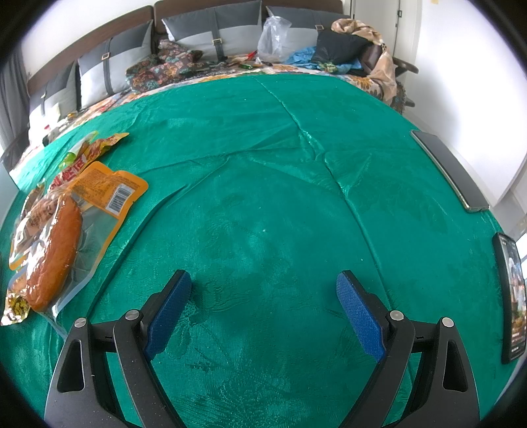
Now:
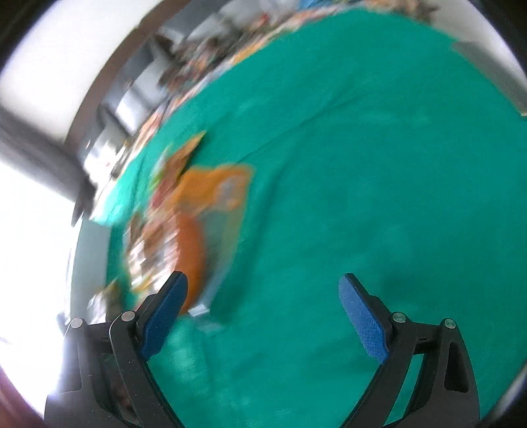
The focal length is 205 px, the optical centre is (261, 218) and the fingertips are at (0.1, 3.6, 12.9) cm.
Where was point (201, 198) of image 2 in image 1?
[91, 195]
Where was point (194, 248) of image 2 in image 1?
[64, 245]
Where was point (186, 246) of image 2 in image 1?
[57, 240]
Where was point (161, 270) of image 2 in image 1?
[32, 255]
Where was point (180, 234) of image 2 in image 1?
[56, 226]
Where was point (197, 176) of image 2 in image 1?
[98, 172]
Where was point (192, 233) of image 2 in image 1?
[68, 229]
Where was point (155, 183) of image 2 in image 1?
[65, 163]
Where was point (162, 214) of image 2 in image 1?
[53, 197]
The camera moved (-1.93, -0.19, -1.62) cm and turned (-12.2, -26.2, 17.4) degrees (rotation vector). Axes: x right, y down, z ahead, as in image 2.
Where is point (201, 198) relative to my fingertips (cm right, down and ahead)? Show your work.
Match in image 1: (91, 195)
Lens distortion: too large to triangulate
Depth ≈ 22.4 cm
Right of the camera ≈ -6.9 cm
Down from the camera ≈ -2.3 cm
From the fingertips = (right, down, depth) − fingertips = (-6.9, -2.3, 22.4) − (0.1, 3.6, 12.9) = (-7.0, -5.9, 9.5) cm
Would the fingertips close on that exact spot? no
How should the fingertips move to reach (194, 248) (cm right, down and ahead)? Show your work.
Match in image 1: (64, 245)
Lens distortion: too large to triangulate
Depth ≈ 19.3 cm
Right of the camera ≈ -6.6 cm
Down from the camera ≈ 3.0 cm
From the fingertips = (right, down, depth) − fingertips = (-6.6, 3.0, 19.3) − (0.1, 3.6, 12.9) = (-6.7, -0.6, 6.4) cm
Would the fingertips close on that exact spot? no
